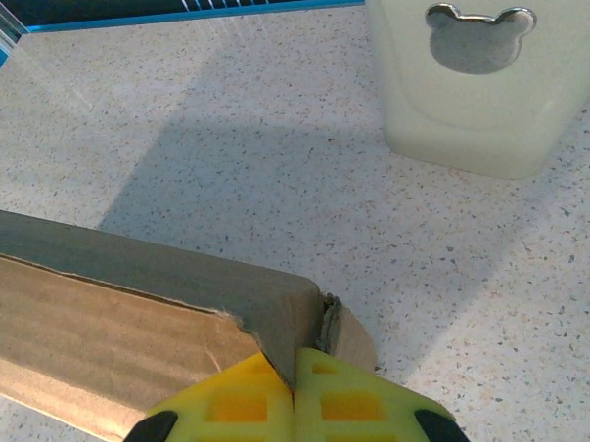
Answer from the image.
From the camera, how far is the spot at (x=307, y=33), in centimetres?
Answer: 39.4 centimetres.
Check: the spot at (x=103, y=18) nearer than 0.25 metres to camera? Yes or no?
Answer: No.
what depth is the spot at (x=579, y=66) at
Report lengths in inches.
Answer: 6.9 inches from the camera.
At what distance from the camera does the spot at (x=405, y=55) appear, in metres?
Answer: I'd estimate 0.211 metres.
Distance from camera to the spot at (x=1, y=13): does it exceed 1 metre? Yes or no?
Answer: No.
